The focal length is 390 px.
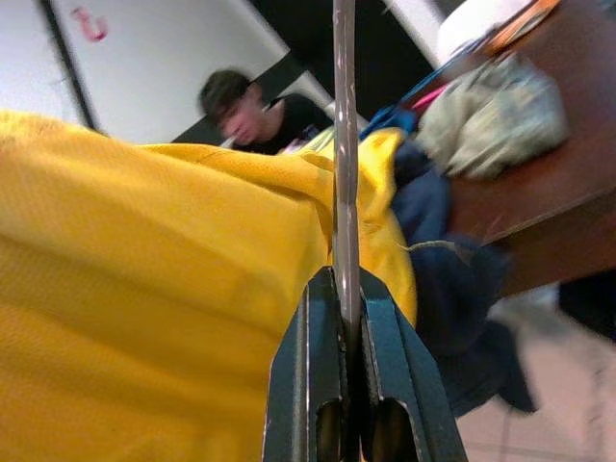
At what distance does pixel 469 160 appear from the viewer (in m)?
0.33

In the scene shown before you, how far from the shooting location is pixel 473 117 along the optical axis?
13.94 inches

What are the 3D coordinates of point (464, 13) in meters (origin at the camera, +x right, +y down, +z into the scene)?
(0.419, -0.564, 1.024)

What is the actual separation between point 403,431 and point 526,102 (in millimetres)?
343

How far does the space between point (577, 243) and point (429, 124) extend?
8.37 inches

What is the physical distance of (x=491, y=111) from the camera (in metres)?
0.34

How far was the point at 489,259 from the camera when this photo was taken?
0.25m

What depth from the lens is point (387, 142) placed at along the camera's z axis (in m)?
0.43

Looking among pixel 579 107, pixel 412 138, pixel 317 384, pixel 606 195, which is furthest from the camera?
pixel 412 138

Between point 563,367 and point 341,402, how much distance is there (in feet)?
3.29

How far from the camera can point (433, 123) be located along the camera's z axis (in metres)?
0.40

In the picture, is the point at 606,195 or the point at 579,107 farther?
the point at 579,107

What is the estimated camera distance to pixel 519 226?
0.24 meters

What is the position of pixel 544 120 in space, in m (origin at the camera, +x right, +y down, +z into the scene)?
(0.180, -0.081, 0.293)

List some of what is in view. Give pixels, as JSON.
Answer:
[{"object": "clear plastic hanger", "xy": [345, 145]}]

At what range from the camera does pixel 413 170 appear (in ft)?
1.27

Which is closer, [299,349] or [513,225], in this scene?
[299,349]

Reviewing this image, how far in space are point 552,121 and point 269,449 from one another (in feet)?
1.05
